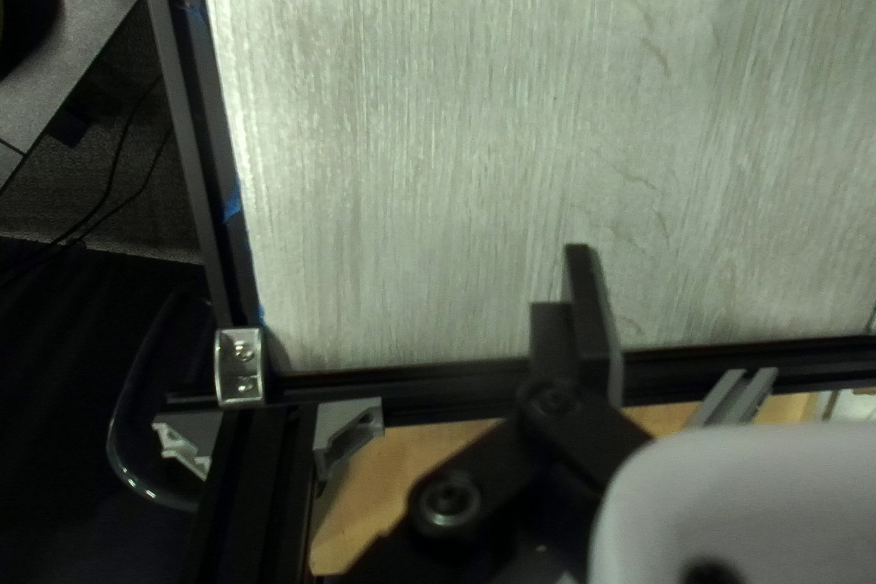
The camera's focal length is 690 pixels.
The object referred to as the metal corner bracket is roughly 3.5 cm long.
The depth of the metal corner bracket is 30.4 cm.
